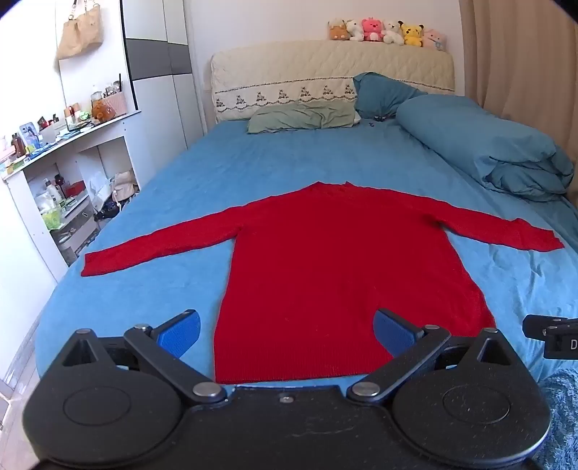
Q: Please tell me the depth of the red long-sleeved sweater at (336, 260) as seen from the camera. Report lengths in m.
A: 0.49
Q: Please tell me the depth of the blue bed sheet at (253, 159) as seen from the camera. Report lengths in m.
A: 1.02
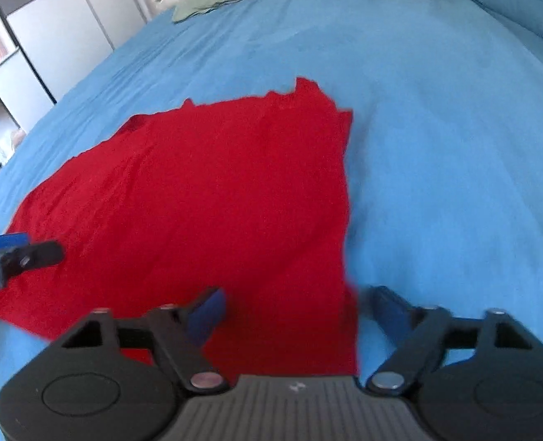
Q: Please tell me the depth of the bare bed cover at (477, 170) as seen from the camera. Report lengths in m.
A: 0.14
Q: Please tell me the depth of the spot at pixel (201, 220) as seen from the camera. Report lengths in m.
A: 0.18
